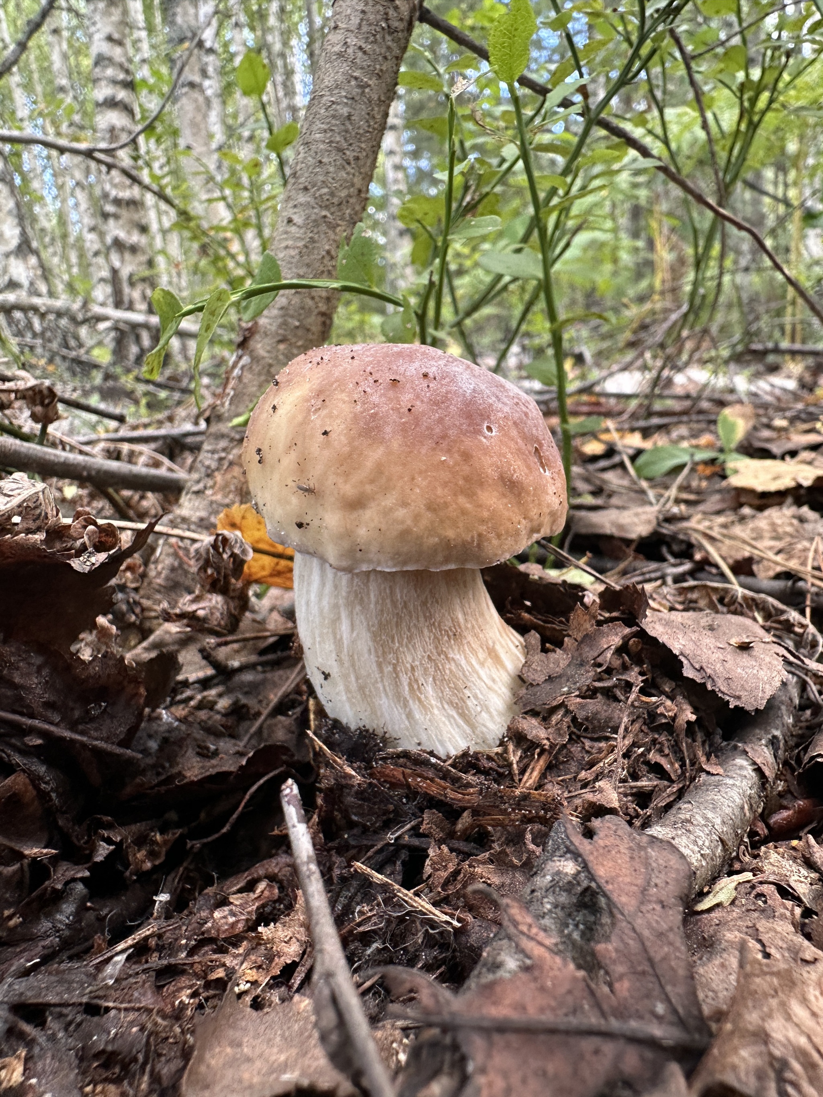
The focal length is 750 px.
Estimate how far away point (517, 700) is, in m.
0.193
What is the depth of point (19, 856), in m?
0.147
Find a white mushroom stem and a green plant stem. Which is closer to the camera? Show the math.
White mushroom stem: at (408, 654), depth ≈ 18.9 cm
Green plant stem: at (547, 294), depth ≈ 23.2 cm
Compare the depths: 18.9 < 23.2
Closer: white mushroom stem
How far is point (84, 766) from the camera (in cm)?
16.7
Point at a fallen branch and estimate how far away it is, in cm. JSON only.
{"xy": [730, 791], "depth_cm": 16.1}
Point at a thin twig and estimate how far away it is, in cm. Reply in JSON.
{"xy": [565, 1028], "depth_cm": 10.4}
